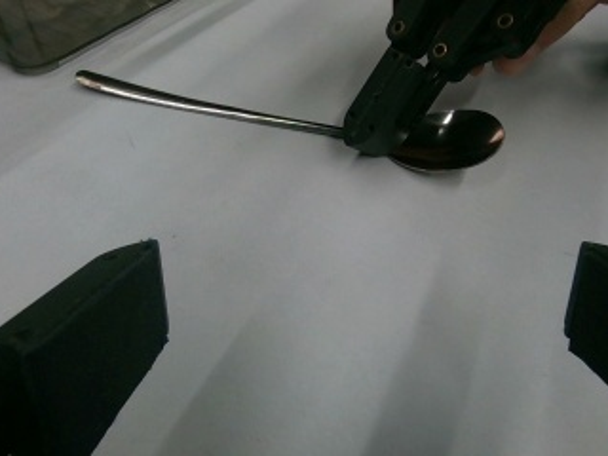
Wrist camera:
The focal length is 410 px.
What depth would a depth sensor at the camera report for the spoon located at column 443, row 141 in cm?

Looks like 17.0 cm.

camera to pixel column 464, row 189 distance pls
Report lengths in cm.

That's 17.5 cm.

Verify: pixel column 548, row 204 has smaller depth from the camera than pixel column 128, row 261. Return a boolean.

False

Pixel column 565, row 346 is how far from the camera in cm?

It's about 13.4 cm away.

Depth estimate for pixel column 46, row 86, please. Report lengths in cm.

18.3 cm, roughly.

Work out how far pixel column 303, row 382 is from the camera's viewpoint. Report lengths in cm.

Approximately 11.9 cm.

Taking 20 cm as the threshold, is pixel column 424, row 384 beyond it from the camera? Return a boolean.

False

